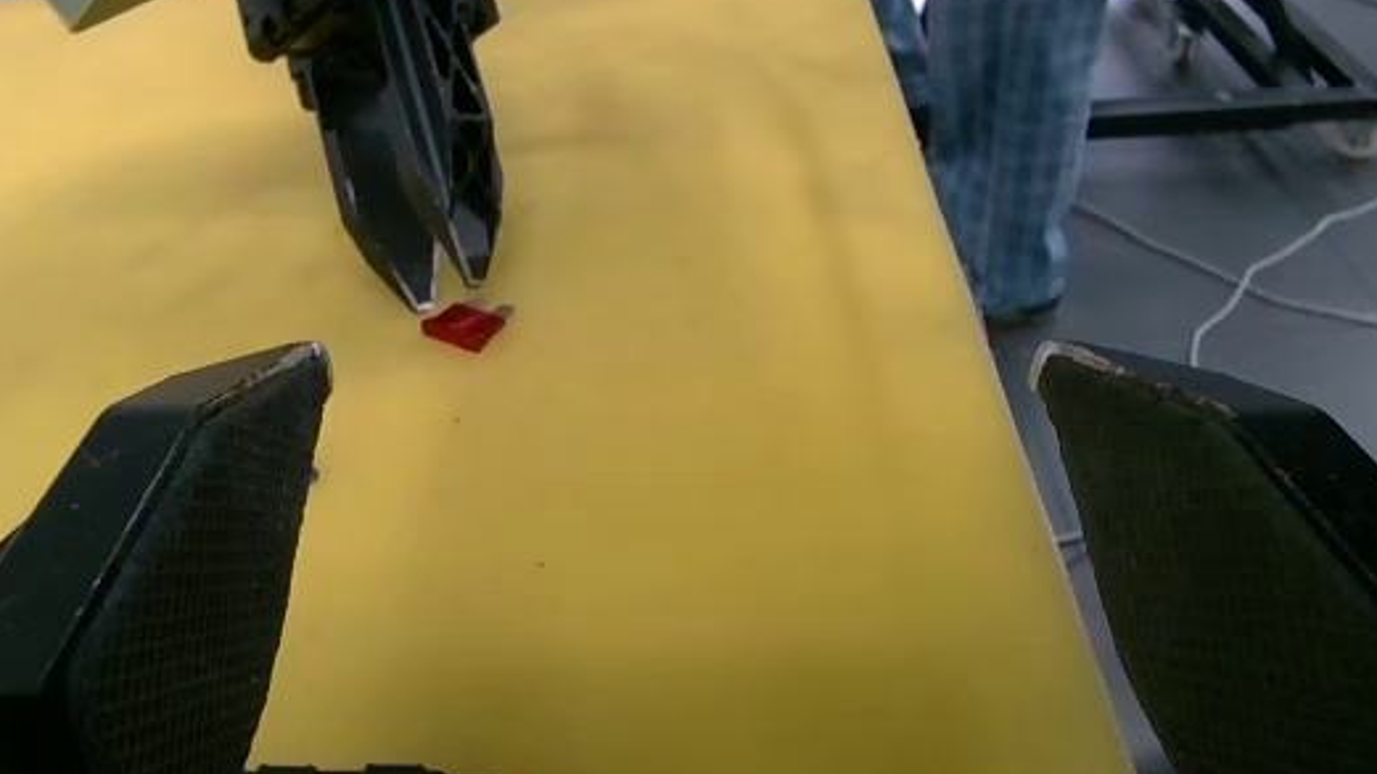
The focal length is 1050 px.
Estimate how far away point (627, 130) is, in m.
0.348
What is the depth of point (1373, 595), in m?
0.061
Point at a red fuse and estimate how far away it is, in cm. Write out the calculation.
Pixel: (466, 326)
Edges: (421, 325), (497, 330)
Size in pixels = √((497 − 421)² + (330 − 325)²) = 76 px
Actual size ≈ 2.0 cm
Distance = focal length × actual size / size in pixels = 1050 × 2.0 / 76 = 27.6 cm
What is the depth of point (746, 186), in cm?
31.0
